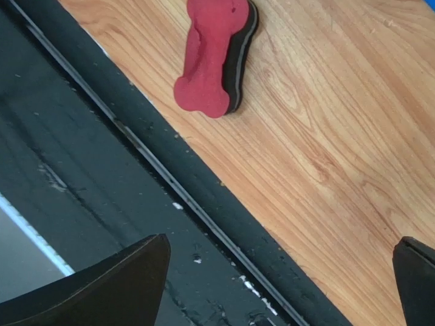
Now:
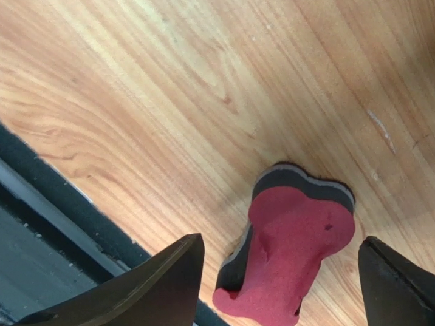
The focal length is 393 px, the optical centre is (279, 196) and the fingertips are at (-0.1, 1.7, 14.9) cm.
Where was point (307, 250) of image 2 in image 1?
[224, 33]
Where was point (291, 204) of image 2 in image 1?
out of view
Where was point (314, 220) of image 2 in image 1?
[224, 6]
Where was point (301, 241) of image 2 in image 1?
[219, 25]
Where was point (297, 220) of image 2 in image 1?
[214, 8]
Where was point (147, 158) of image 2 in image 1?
[138, 10]
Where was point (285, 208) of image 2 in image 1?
[206, 1]
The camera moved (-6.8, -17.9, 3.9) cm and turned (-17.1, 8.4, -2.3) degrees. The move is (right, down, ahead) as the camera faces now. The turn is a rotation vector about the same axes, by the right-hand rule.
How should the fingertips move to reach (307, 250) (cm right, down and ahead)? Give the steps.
Match in image 1: (224, 33)
Lens distortion: small
Corrected for the turn = (224, 33) rotated by (17.1, -8.4, 2.3) degrees = (156, -143)
Parallax in y = -143 − 250 = -393 px
Pixels from centre = -143 − 196 = -339 px
Depth = (focal length × move down − pixels from centre × move ahead) ÷ parallax = (393 × (-17.9) − (-339) × 3.9) ÷ (-393) = (-7034.7 − (-1322.1)) ÷ (-393) = -5712.6 ÷ (-393) = 14.5 cm
Right of the camera = (x − centre x) × depth ÷ focal length = (307 − 279) × 14.5 ÷ 393 = 1.0 cm
Down from the camera = (y − centre y) × depth ÷ focal length = (250 − 196) × 14.5 ÷ 393 = 2.0 cm
Offset = (right, down, depth) − fingertips = (1.0, 2.0, 14.5) − (-0.1, 1.7, 14.9) = (1.1, 0.3, -0.4) cm
Would the fingertips close on that exact spot? yes
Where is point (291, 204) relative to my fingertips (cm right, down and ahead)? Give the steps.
Match in image 1: out of view, so can't triangulate
Depth by eye ≈ 13.5 cm
Right of the camera = (x − centre x) × depth ÷ focal length = (291 − 279) × 13.5 ÷ 393 = 0.4 cm
Down from the camera = (y − centre y) × depth ÷ focal length = (204 − 196) × 13.5 ÷ 393 = 0.3 cm
Offset = (right, down, depth) − fingertips = (0.4, 0.3, 13.5) − (-0.1, 1.7, 14.9) = (0.5, -1.4, -1.4) cm
Would the fingertips close on that exact spot? no
